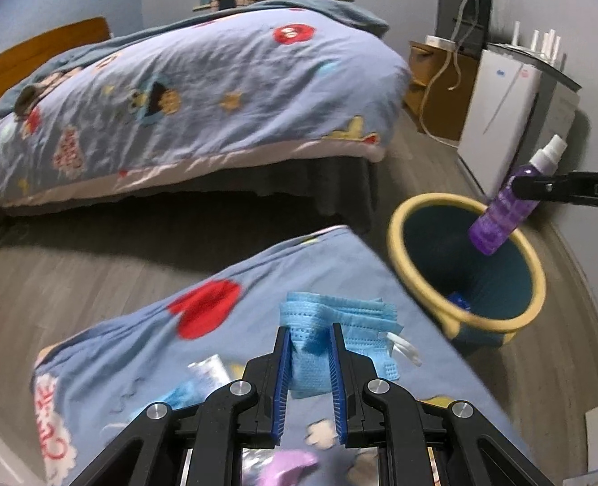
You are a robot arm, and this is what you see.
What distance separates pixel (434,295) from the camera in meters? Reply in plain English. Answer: 0.280 meters from the camera.
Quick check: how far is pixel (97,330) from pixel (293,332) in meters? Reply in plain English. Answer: Best guess: 0.304 meters.
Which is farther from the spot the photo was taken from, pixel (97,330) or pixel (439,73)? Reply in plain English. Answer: Farther: pixel (439,73)
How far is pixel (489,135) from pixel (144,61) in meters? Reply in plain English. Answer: About 1.088 meters.
